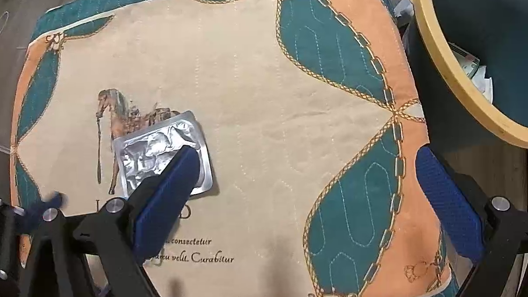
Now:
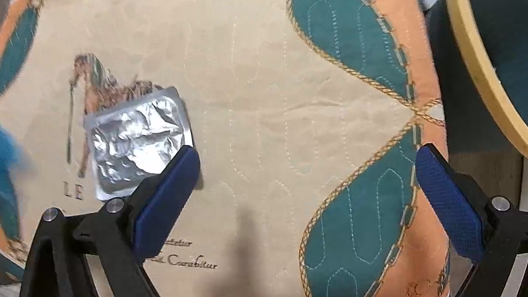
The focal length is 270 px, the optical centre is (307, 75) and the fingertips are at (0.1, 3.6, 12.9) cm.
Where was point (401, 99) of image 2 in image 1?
[380, 103]
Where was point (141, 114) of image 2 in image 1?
[163, 135]
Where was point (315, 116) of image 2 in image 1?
[307, 123]
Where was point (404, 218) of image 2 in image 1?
[393, 205]
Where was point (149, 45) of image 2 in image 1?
[164, 77]
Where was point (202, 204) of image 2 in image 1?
[218, 206]
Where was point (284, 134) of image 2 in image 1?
[283, 141]
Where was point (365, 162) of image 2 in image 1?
[353, 159]
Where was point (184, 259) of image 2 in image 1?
[205, 256]
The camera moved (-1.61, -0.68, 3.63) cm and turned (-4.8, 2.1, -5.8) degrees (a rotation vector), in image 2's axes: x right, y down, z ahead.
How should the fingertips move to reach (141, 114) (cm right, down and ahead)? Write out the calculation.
In image 1: (163, 135)
Lens distortion: too large to triangulate
Estimated depth: about 16.2 cm
Right of the camera: about -11.7 cm
Down from the camera: about 2.8 cm
Offset = (right, down, depth) - fingertips = (-11.7, 2.8, 16.2) - (0.1, 3.6, 12.9) = (-11.8, -0.8, 3.3) cm
Is that point where the fingertips would close? no
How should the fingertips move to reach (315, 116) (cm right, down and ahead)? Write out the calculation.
In image 1: (307, 123)
Lens distortion: small
With the camera's turn undone = (307, 123) rotated by (4.8, -2.1, 5.8) degrees = (293, 99)
Parallax in x = 293 - 315 = -22 px
Pixels from centre = 293 - 307 = -14 px
Depth = (focal length * move right - pixels from centre * move ahead) / parallax = (270 * (-1.61) - (-14) * 3.63) / (-22) = (-434.7 - (-50.82)) / (-22) = -383.88 / (-22) = 17.4 cm
Right of the camera = (x - centre x) * depth / focal length = (315 - 307) * 17.4 / 270 = 0.5 cm
Down from the camera = (y - centre y) * depth / focal length = (116 - 75) * 17.4 / 270 = 2.6 cm
Offset = (right, down, depth) - fingertips = (0.5, 2.6, 17.4) - (0.1, 3.6, 12.9) = (0.4, -1.0, 4.5) cm
Is that point where the fingertips would close? no
